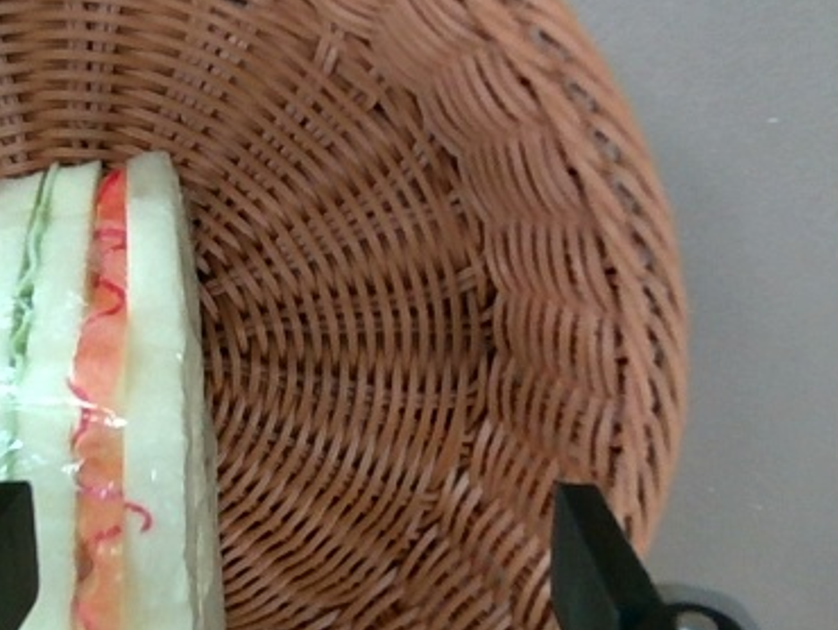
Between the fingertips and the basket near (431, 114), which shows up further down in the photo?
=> The fingertips.
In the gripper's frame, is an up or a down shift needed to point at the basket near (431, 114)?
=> up
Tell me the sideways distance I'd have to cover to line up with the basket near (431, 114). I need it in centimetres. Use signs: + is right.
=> 2.9
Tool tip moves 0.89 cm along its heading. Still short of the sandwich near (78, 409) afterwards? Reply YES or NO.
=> YES.
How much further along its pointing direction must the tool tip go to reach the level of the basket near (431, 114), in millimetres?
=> 74
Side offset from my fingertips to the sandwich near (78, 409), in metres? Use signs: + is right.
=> -0.048
